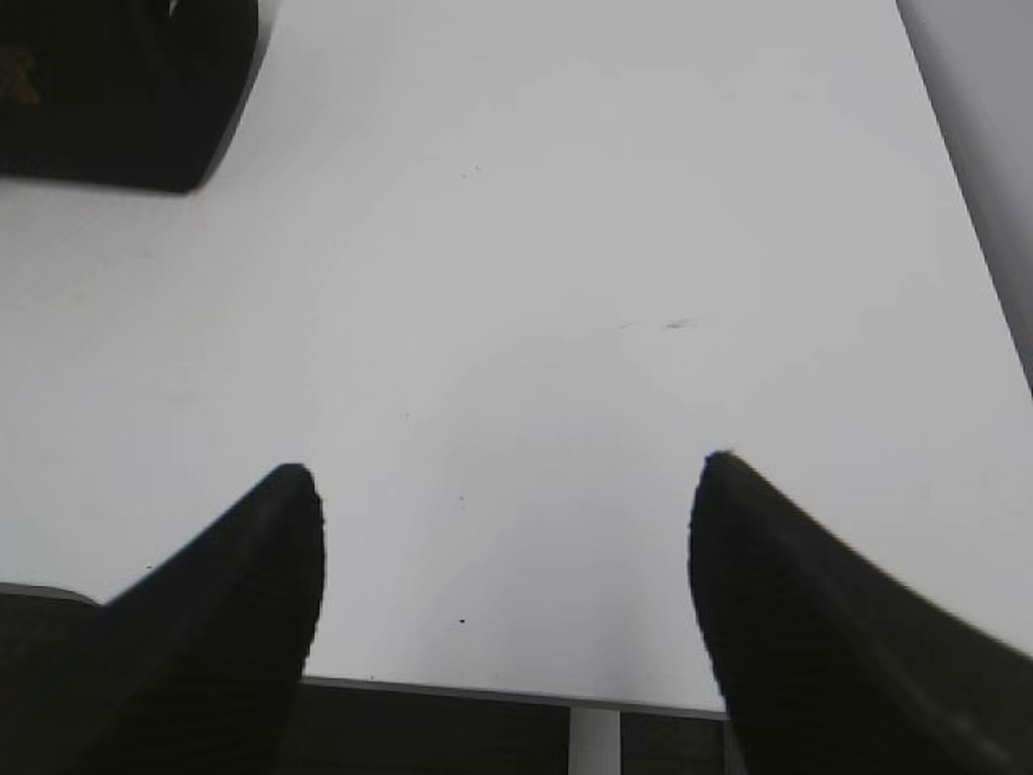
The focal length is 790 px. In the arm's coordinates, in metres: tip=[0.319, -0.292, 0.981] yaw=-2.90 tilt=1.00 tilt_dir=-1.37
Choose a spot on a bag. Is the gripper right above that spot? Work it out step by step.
Bag: at (121, 91)
Going straight down, the gripper lands at: (468, 738)
Gap right in the image ~ -0.182 m
Gap up in the image ~ 0.294 m
Image right, in the arm's axes = (cos(yaw), sin(yaw)) = (cos(-2.90), sin(-2.90)) = (-0.971, -0.239)
Image up, in the arm's axes = (-sin(yaw), cos(yaw)) = (0.239, -0.971)
Move = gap right * image right + gap up * image up = -0.182 * (-0.971, -0.239) + 0.294 * (0.239, -0.971) = (0.247, -0.242) m
Target = tip + move = (0.319, -0.292) + (0.247, -0.242) = (0.566, -0.534) m
Length of the move = sqrt(0.247**2 + (-0.242)**2) = 0.346 m
Lined up (within 0.02 m)? 0.346 >= 0.02, so no
